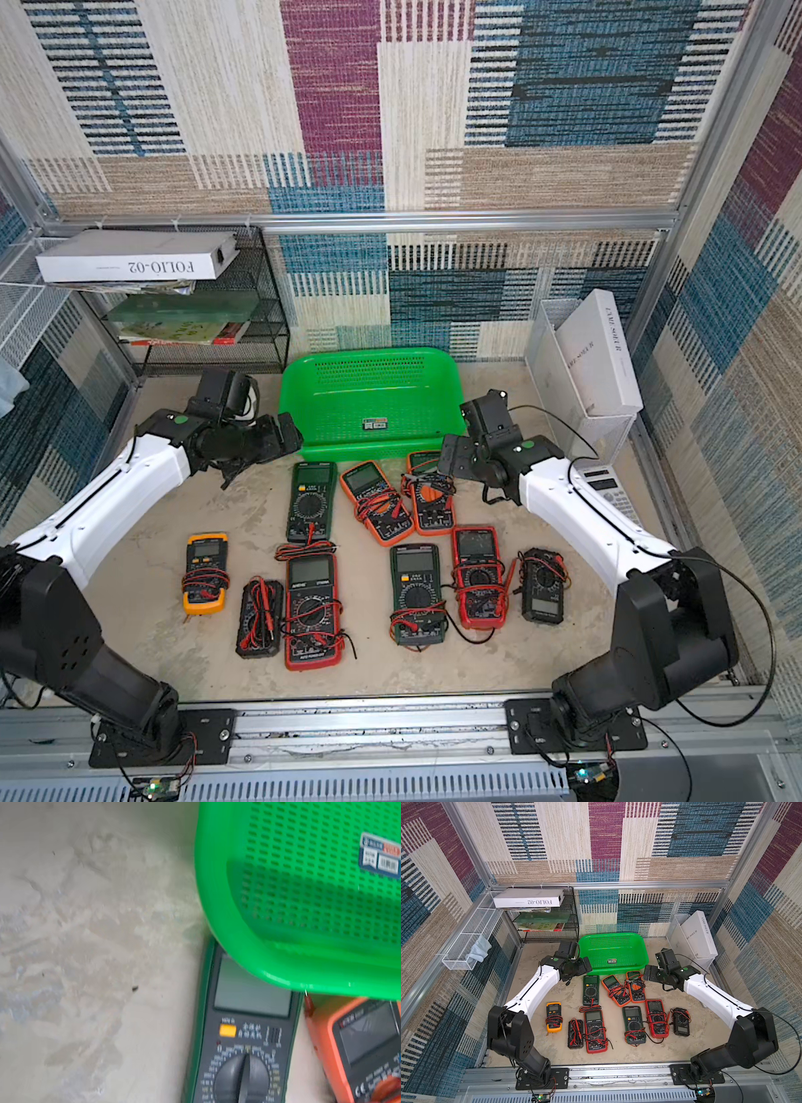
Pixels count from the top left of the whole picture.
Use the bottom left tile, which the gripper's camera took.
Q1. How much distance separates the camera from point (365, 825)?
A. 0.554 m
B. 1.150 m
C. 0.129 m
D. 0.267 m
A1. D

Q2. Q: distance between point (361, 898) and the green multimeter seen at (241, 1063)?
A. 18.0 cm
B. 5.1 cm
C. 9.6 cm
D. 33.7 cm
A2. A

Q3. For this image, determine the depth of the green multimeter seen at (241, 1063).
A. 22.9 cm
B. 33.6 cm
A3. A

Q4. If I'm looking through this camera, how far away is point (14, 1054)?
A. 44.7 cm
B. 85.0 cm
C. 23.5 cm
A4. C

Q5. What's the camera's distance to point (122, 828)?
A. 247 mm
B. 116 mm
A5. A

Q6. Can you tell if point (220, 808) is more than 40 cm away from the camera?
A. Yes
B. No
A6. B

